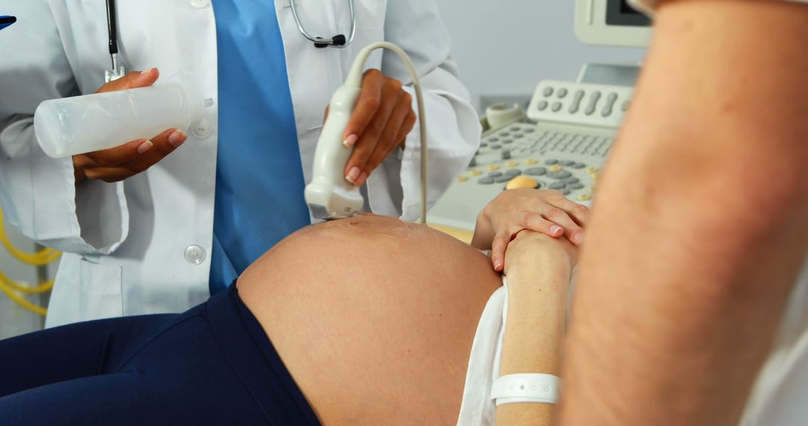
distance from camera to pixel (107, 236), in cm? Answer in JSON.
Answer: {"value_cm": 128.8}
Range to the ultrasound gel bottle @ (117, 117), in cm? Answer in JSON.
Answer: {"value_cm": 113.3}
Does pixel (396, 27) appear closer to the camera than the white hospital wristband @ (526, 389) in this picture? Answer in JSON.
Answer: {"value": false}
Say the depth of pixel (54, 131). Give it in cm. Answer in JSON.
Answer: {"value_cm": 109.6}
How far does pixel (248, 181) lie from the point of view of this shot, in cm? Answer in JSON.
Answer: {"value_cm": 131.4}
